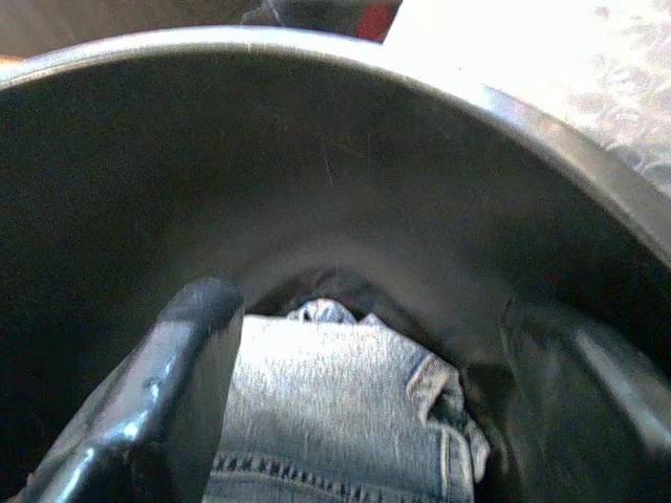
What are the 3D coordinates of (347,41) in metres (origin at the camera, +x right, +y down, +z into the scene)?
(0.002, -0.050, 0.102)

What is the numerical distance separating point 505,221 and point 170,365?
8.0cm

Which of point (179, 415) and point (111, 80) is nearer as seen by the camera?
point (179, 415)

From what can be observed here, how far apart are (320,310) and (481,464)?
4.44 inches

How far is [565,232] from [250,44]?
8.7 centimetres

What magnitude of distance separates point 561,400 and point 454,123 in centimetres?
6.2

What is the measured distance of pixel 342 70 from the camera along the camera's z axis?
0.340 ft

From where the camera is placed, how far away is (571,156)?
0.082 metres

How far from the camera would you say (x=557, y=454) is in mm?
78

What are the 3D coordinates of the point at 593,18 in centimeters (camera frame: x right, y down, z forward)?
(5.5, -5.0, 9.2)

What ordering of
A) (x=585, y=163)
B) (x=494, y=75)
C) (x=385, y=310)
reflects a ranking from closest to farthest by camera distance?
(x=585, y=163) < (x=494, y=75) < (x=385, y=310)

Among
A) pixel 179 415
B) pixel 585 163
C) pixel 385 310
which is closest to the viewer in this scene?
pixel 179 415

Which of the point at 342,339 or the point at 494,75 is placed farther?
the point at 342,339

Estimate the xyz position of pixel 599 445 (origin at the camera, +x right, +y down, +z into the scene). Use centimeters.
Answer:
(4.1, 3.1, 6.6)

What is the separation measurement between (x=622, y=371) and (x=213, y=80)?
118 mm

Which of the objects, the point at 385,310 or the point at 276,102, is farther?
the point at 385,310

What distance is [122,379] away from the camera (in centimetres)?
6.1

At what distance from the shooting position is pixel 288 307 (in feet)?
0.784

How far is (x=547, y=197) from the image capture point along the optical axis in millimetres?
90

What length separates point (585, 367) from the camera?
0.070 meters

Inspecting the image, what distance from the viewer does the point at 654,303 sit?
77mm

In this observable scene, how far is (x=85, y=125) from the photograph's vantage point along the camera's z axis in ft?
0.447

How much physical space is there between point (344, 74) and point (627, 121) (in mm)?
68
